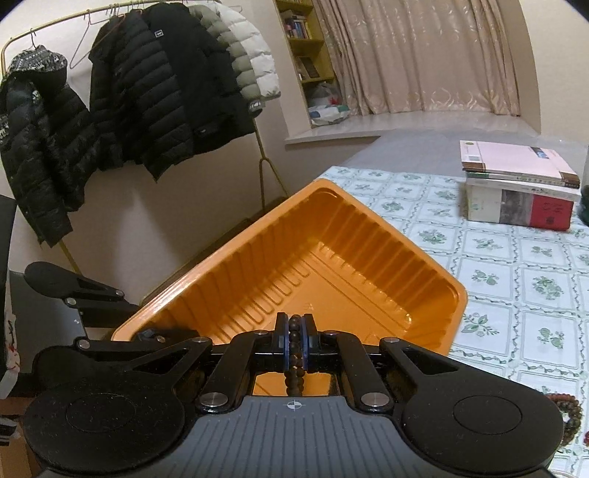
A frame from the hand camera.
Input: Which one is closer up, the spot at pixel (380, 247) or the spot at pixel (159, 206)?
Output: the spot at pixel (380, 247)
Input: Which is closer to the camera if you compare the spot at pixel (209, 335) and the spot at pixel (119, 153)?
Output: the spot at pixel (209, 335)
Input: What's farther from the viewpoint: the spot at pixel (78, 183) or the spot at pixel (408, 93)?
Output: the spot at pixel (408, 93)
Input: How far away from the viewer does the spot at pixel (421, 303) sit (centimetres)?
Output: approx. 26.8 centimeters
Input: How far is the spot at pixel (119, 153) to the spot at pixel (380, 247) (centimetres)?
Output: approx. 106.4 centimeters
